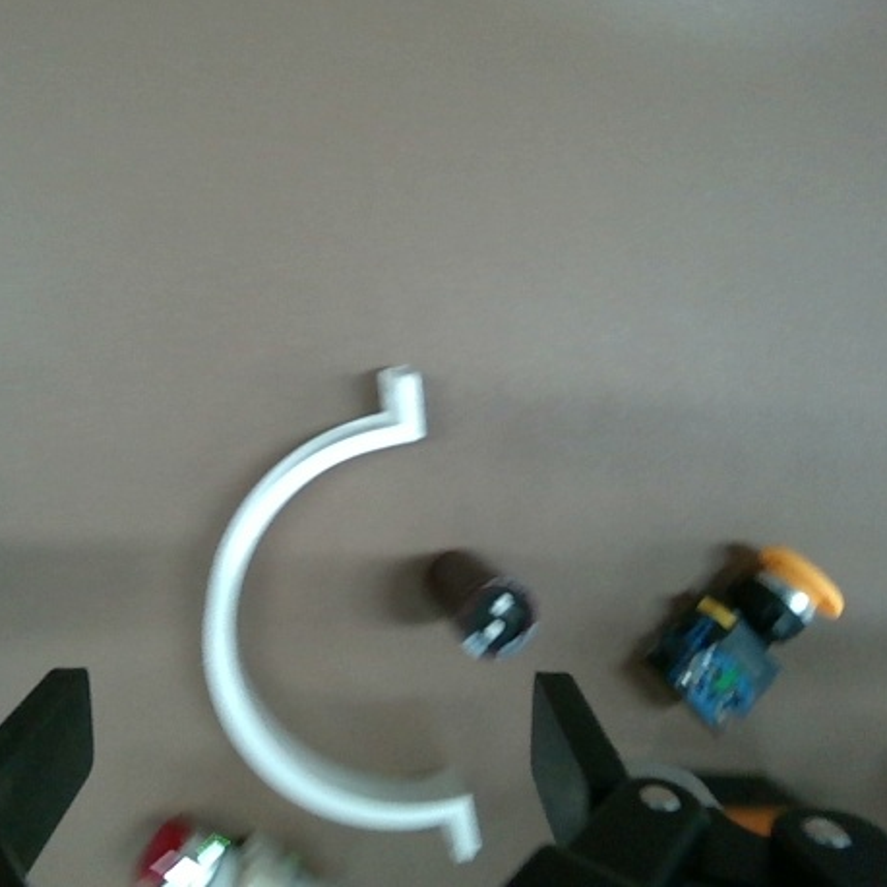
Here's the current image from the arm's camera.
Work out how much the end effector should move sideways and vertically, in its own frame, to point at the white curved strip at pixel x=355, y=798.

You'd move 0.009 meters to the right and 0.092 meters down.

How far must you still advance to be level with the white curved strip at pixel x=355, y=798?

About 0.119 meters along the axis.

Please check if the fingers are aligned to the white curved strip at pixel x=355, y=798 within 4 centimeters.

No.

